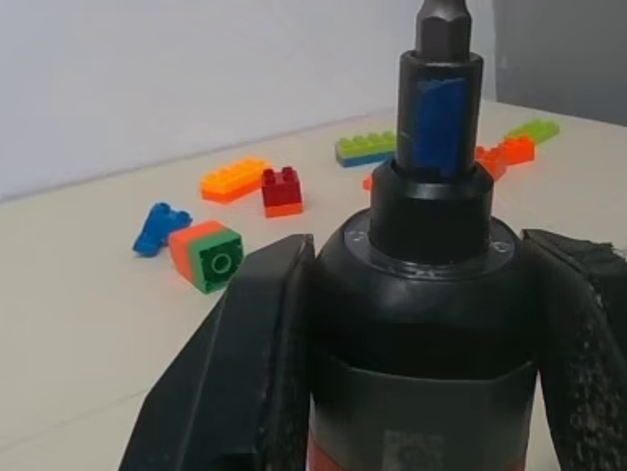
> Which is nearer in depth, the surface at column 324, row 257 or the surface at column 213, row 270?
the surface at column 324, row 257
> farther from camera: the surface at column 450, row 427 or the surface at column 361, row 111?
the surface at column 361, row 111
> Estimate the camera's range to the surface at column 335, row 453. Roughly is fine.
9 centimetres
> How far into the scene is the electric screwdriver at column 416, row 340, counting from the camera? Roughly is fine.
8 centimetres
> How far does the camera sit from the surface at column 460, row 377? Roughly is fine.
8 centimetres
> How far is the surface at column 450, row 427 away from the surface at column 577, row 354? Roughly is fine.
2 centimetres
